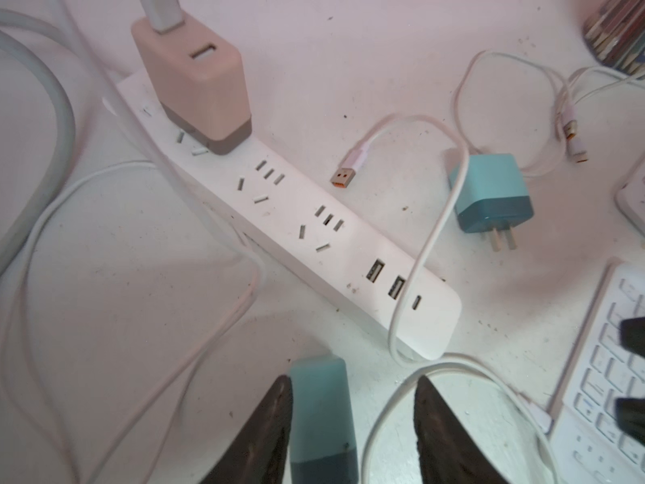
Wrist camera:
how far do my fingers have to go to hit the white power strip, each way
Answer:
Left: 2.9 centimeters, up: 3.1 centimeters and forward: 7.3 centimeters.
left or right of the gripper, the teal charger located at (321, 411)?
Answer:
Left.
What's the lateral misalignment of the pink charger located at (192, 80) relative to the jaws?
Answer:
Left: 6.5 centimeters.
